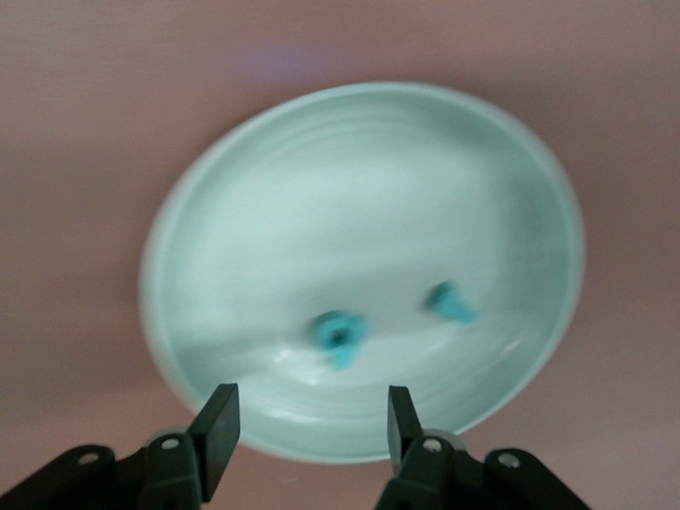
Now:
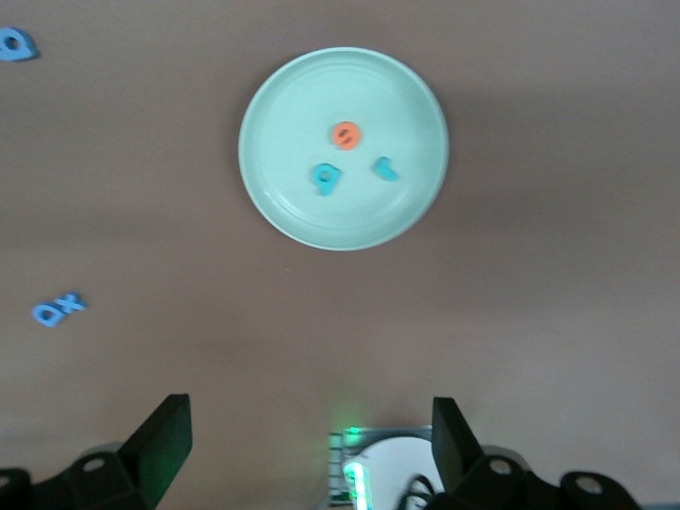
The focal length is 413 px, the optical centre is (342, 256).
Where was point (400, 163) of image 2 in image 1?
[477, 287]
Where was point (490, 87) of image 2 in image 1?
[639, 123]
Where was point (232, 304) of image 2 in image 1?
out of view
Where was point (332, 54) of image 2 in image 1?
[323, 104]
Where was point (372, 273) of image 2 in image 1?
hidden
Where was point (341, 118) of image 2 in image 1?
[357, 225]
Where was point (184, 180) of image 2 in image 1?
[67, 378]
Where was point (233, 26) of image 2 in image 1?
[99, 74]
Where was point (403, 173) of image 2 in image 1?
[485, 305]
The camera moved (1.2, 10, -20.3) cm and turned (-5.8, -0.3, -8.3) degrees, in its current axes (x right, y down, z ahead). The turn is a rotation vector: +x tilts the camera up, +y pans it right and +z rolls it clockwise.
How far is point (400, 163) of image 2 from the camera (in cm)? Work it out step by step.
Match in image 1: (477, 287)
Lens distortion: small
Corrected for the turn = (477, 287) rotated by (5.8, 0.3, 8.3) degrees = (476, 265)
Shift in y = 265 - 163 = 102 px
Pixels from centre = 265 - 256 = 9 px
Depth = (focal length * move down - pixels from centre * move ahead) / shift = (413 * 10 - 9 * (-20.3)) / 102 = (4130 - (-182.7)) / 102 = 4312.7 / 102 = 42.3 cm
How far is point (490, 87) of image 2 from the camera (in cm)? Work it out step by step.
Match in image 1: (639, 123)
Lens distortion: small
Corrected for the turn = (639, 123) rotated by (5.8, 0.3, 8.3) degrees = (672, 122)
Shift in x = 672 - 490 = 182 px
Pixels from centre = 672 - 342 = 330 px
Depth = (focal length * move right - pixels from centre * move ahead) / shift = (413 * 1.2 - 330 * (-20.3)) / 182 = (495.6 - (-6699)) / 182 = 7194.6 / 182 = 39.5 cm
